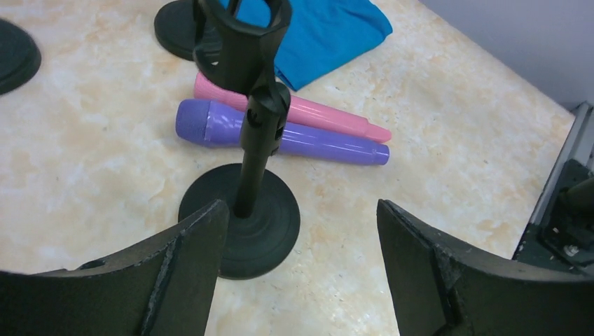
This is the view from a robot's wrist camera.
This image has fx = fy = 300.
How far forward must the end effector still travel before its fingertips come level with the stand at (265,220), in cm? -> 6.2 cm
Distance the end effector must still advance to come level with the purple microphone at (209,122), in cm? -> 13.6 cm
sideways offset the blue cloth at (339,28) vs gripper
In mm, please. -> right: 57 mm
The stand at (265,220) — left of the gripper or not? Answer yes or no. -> yes
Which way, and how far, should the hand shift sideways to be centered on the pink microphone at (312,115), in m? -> right: 0.012 m
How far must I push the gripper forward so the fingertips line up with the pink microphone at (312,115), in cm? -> 18.7 cm
